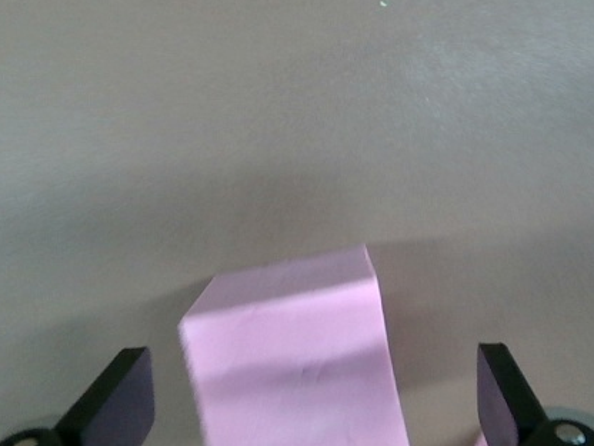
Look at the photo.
### Compute the left/right, up/down and forward/back components of the move to the pink block at column 299, row 388, in the hand frame. Answer in a sentence.
Move the gripper 6 mm left, 15 mm down and 8 mm forward.

